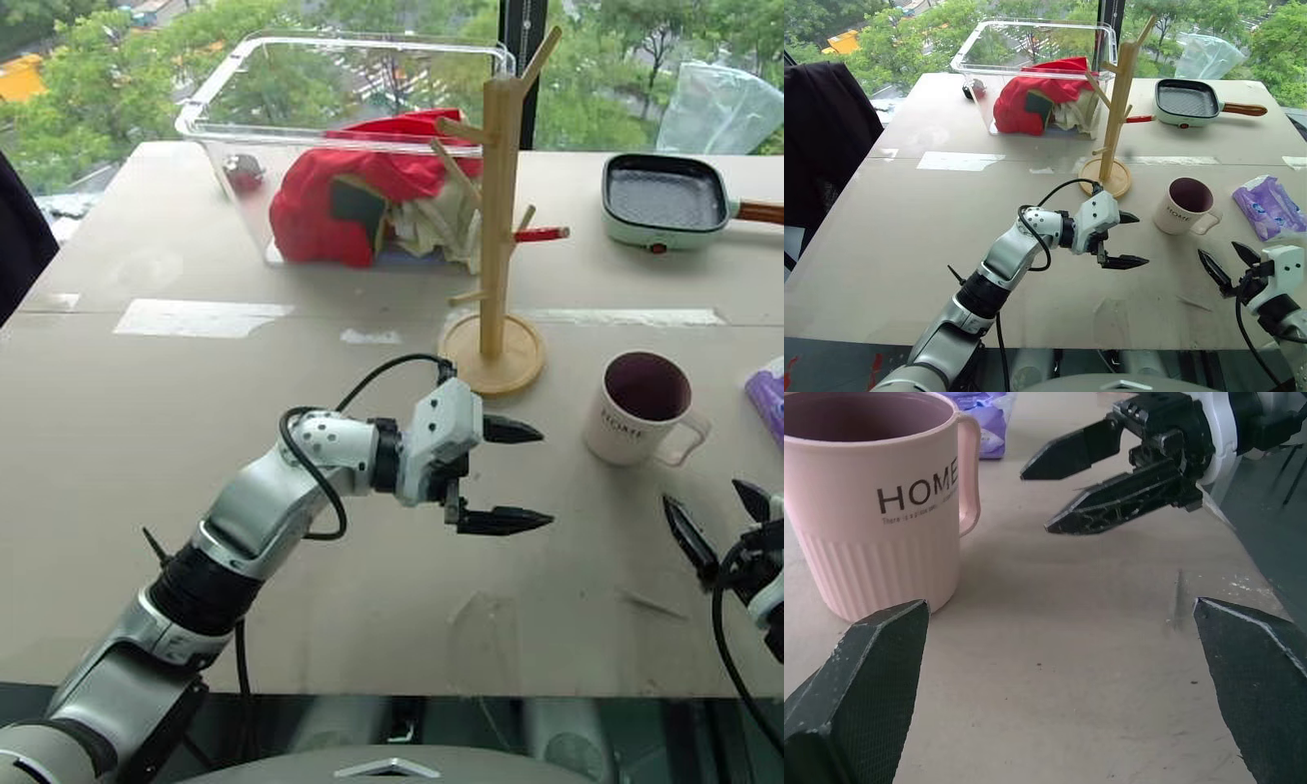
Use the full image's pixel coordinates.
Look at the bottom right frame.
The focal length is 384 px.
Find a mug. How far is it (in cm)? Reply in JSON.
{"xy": [872, 501], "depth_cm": 14.6}
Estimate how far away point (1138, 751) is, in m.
0.154
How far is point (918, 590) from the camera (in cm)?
18.4
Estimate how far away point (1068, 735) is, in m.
0.157
